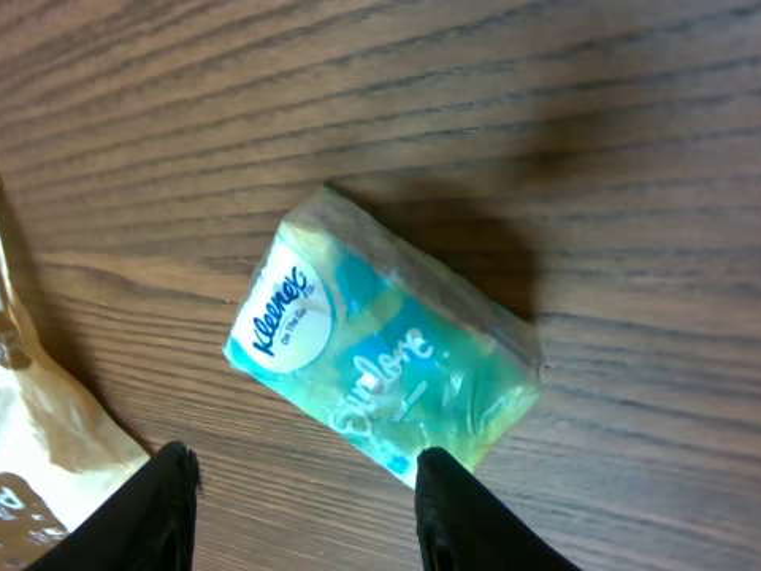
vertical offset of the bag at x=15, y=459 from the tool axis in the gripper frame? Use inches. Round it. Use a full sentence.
The up/down move of the end effector in its own frame that lines it up with the bag at x=15, y=459 is 3 inches down.
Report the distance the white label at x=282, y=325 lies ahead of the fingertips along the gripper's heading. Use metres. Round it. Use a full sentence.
The approach depth from the fingertips to the white label at x=282, y=325 is about 0.04 metres.
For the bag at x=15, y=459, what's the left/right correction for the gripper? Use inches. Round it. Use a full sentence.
Compared with the fingertips, the bag at x=15, y=459 sits off to the side by 5 inches to the left.
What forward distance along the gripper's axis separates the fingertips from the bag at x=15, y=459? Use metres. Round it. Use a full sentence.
Measured along the approach axis, the fingertips are short of the bag at x=15, y=459 by 0.08 metres.
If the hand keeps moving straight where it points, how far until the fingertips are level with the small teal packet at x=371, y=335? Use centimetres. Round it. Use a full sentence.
The forward distance from the fingertips along the approach axis to the small teal packet at x=371, y=335 is 3 centimetres.
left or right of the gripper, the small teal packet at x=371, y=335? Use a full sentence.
Aligning the TCP with the small teal packet at x=371, y=335 requires a shift to the right.
